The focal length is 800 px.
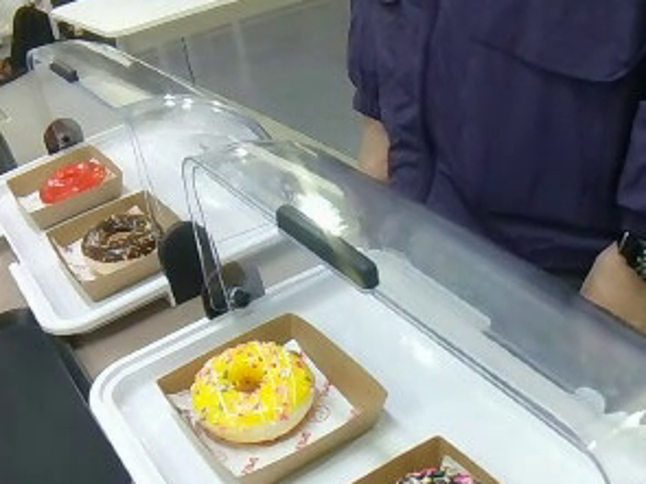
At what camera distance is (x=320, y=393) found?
0.569 meters

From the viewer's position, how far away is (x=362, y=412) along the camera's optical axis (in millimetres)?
524

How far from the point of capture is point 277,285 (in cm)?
71.3

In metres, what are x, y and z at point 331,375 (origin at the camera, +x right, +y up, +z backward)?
(0.006, -0.097, -0.577)

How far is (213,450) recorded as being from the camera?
1.784 ft

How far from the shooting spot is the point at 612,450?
29.9cm

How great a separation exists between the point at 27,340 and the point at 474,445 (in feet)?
1.513

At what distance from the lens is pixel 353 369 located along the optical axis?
0.564m

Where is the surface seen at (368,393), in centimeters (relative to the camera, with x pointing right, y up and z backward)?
(3.2, -10.4, -54.4)

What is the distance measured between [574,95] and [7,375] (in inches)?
22.01

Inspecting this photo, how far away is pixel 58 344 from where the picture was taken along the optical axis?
2.397 feet

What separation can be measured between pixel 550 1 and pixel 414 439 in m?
0.349

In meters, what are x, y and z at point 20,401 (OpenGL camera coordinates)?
(-0.271, -0.135, -0.670)

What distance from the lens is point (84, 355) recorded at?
2.363ft

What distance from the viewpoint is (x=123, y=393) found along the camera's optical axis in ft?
2.008
